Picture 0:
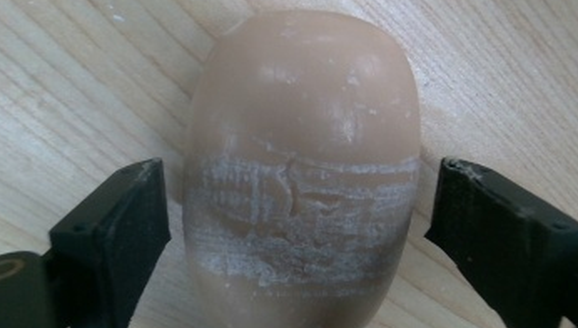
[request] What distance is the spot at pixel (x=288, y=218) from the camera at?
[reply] 7.7 cm
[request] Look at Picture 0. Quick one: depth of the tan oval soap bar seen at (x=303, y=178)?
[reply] 7.4 cm
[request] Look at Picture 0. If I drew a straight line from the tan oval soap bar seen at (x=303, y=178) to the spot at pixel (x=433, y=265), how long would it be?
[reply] 6.9 cm
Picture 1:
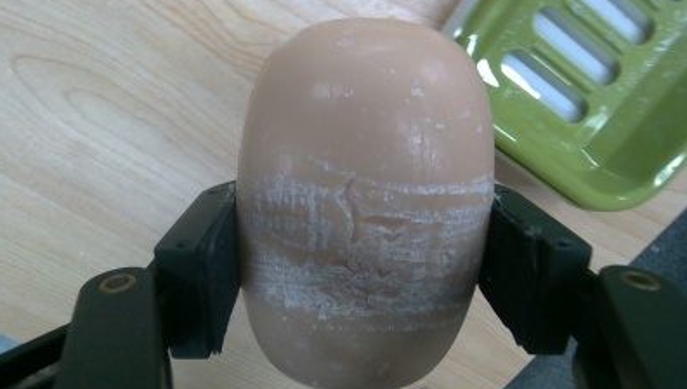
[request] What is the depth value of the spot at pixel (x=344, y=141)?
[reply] 6.9 cm
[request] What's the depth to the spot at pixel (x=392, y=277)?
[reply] 7.6 cm
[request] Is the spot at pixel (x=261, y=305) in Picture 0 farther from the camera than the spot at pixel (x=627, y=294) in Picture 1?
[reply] yep
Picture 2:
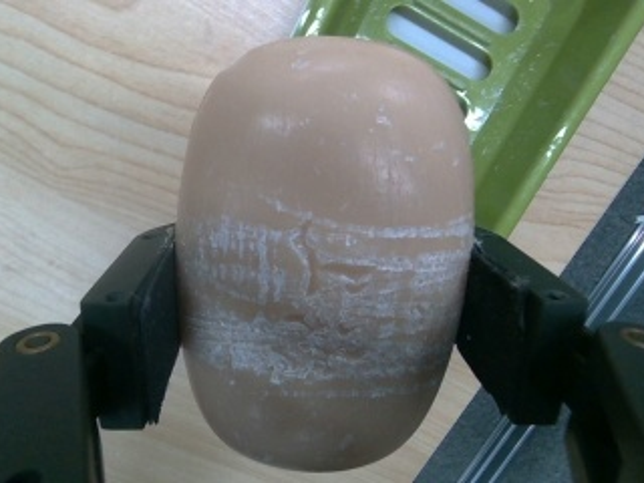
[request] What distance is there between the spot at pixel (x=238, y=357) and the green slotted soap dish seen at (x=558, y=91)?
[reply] 14.0 cm
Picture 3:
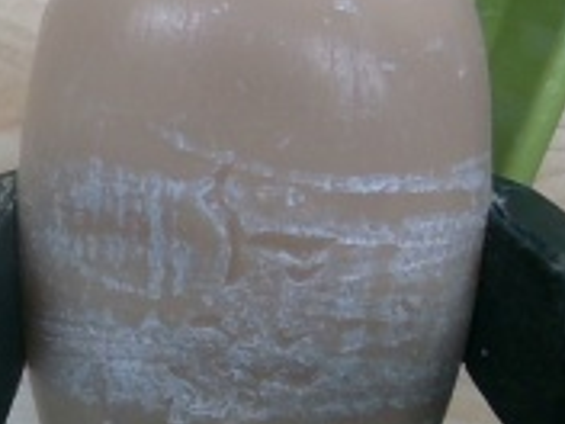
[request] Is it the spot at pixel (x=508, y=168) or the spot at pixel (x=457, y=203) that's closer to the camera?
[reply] the spot at pixel (x=457, y=203)
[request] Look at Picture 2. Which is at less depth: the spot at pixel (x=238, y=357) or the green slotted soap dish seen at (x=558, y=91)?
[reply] the spot at pixel (x=238, y=357)
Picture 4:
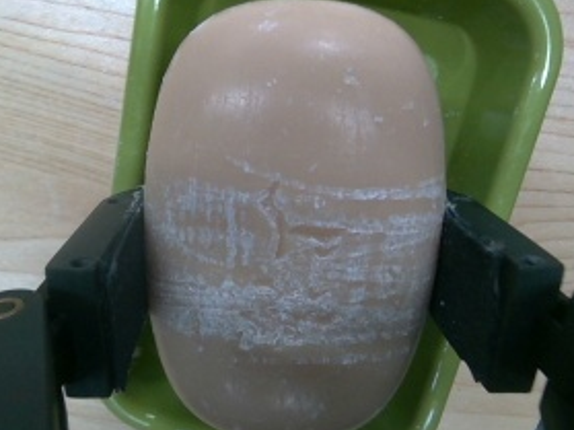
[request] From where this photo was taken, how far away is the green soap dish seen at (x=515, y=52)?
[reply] 10.7 cm
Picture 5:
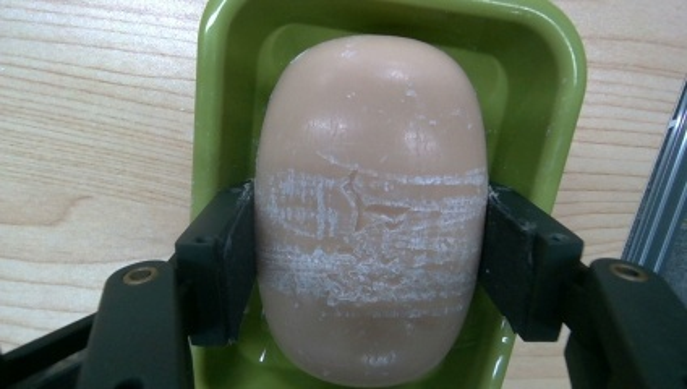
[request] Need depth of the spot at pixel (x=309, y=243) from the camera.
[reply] 7.8 cm
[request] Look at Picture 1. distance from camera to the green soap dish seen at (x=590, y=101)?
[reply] 15.2 cm
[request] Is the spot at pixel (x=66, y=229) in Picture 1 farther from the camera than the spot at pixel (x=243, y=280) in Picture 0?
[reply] yep
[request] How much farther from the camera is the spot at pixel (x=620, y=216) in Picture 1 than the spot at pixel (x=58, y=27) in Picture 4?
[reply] 5.3 cm
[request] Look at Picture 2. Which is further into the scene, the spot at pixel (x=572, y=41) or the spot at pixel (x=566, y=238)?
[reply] the spot at pixel (x=566, y=238)
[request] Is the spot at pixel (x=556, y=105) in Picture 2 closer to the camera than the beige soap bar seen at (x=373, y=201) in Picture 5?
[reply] nope
